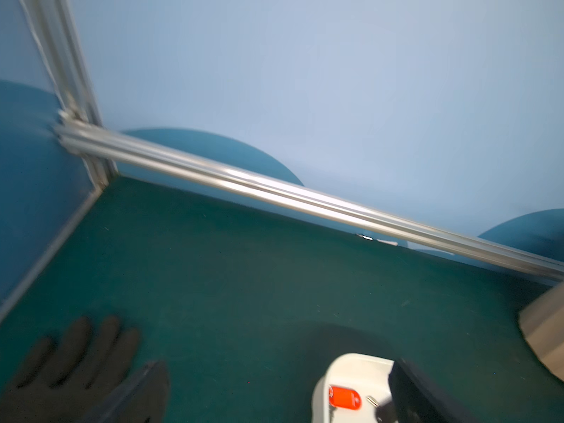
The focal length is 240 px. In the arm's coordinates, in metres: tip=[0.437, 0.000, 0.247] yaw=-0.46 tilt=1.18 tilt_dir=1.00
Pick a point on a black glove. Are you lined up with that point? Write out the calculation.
Black glove: at (68, 366)
Spot straight below the gripper: (223, 407)
Gap right in the picture ≈ -0.167 m
Gap up in the picture ≈ 0.029 m
Picture right, in the arm's axes = (cos(yaw), sin(yaw)) = (cos(-0.46), sin(-0.46)) = (0.896, -0.444)
Picture up, in the arm's axes = (-sin(yaw), cos(yaw)) = (0.444, 0.896)
Move = gap right × picture right + gap up × picture up = -0.167 × (0.896, -0.444) + 0.029 × (0.444, 0.896) = (-0.137, 0.100) m
Target = tip + move = (0.437, 0.000) + (-0.137, 0.100) = (0.300, 0.100) m
Distance to move = √((-0.137)² + 0.100²) = 0.170 m
Lined up (within 0.02 m)? 0.170 ≥ 0.02, so no
